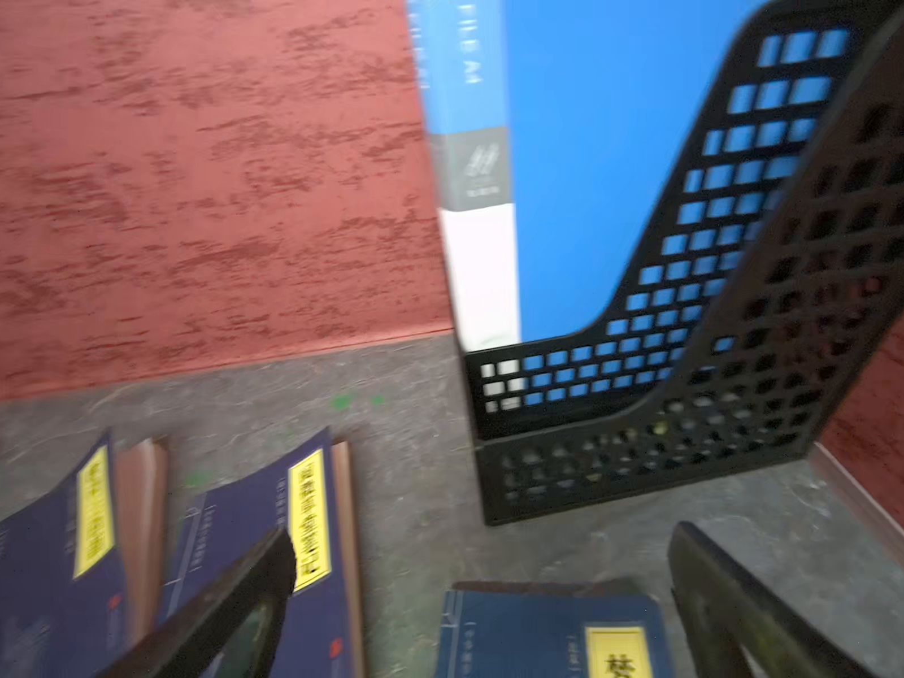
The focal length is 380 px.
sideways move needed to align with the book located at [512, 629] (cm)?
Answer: Right: 2.0 centimetres.
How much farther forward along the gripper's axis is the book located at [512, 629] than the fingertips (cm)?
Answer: 6.9 centimetres.
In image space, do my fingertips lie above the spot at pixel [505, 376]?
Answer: No.
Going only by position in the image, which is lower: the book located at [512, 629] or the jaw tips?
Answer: The book located at [512, 629].
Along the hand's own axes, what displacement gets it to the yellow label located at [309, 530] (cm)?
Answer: Left: 12.3 centimetres, then down: 15.3 centimetres, then forward: 12.4 centimetres.
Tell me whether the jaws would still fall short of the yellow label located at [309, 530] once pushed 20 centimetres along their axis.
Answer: No.
